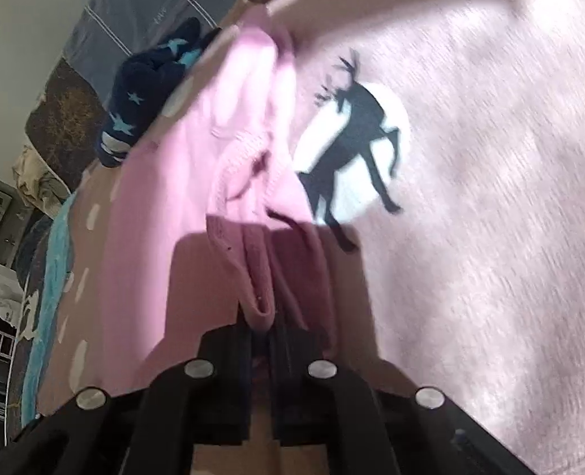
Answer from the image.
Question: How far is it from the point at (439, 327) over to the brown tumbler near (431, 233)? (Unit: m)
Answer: I can't spot any brown tumbler.

